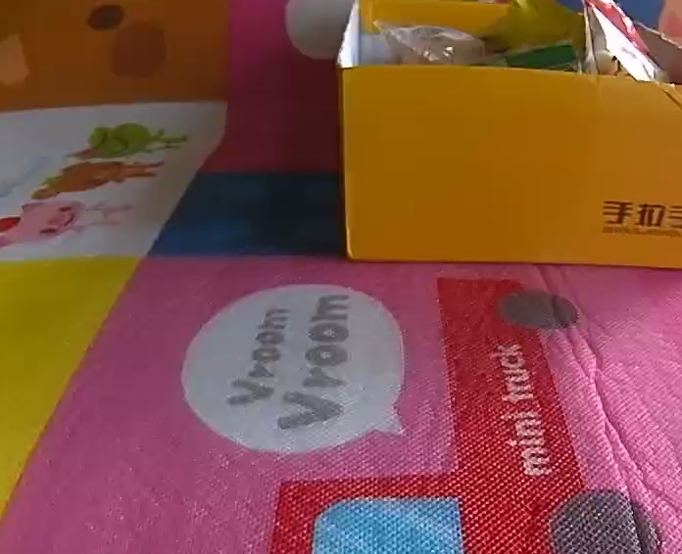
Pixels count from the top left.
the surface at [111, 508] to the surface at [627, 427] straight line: 0.144 m
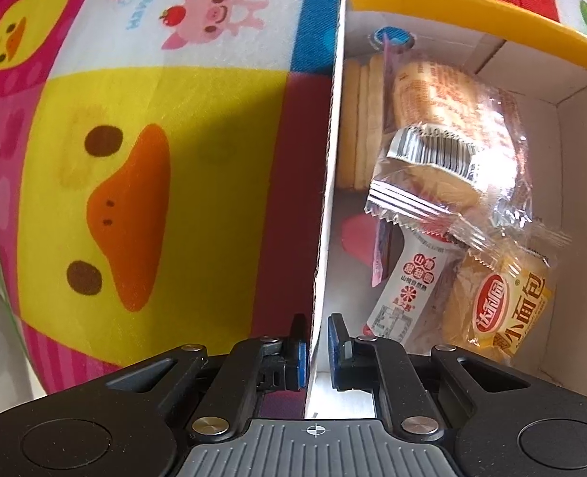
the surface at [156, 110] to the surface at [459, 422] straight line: 0.217 m
